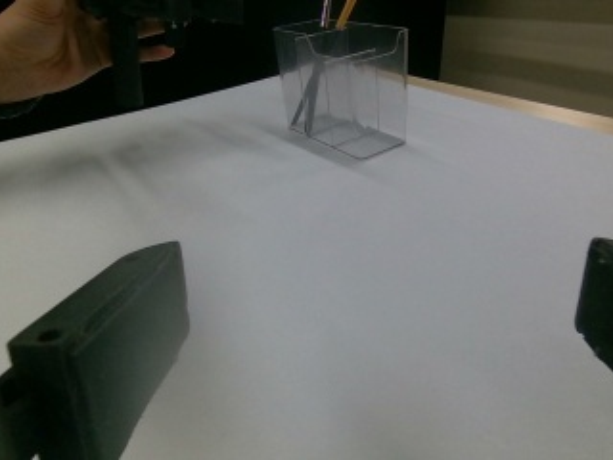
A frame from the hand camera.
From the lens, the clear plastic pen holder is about 33.8 centimetres away.
